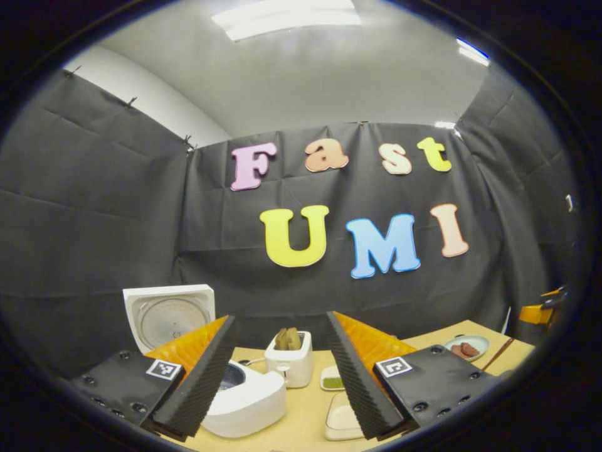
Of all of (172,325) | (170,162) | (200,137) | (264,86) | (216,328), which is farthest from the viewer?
(200,137)

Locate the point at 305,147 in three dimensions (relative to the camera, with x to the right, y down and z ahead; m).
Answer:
(0.038, -0.550, 1.158)

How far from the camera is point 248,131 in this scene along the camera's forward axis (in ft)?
10.164

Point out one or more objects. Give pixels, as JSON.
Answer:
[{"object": "shallow white dish", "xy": [341, 417]}]

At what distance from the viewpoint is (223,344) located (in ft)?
0.332

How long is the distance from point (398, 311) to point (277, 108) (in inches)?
122.26

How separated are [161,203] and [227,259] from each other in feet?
1.898

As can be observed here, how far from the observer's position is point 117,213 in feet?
2.164

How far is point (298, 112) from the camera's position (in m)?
2.591

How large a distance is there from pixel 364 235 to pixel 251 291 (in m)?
0.645

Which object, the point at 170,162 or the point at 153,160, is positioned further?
the point at 170,162

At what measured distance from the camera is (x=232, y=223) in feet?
3.504

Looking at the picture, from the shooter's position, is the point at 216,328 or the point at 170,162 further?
the point at 170,162

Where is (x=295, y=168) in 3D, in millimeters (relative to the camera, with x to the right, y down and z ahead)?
(-30, -381, 1125)

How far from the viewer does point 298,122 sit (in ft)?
9.286

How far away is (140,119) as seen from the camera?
30.40 inches

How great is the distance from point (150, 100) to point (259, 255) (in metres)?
2.355

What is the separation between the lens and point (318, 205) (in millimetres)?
1017
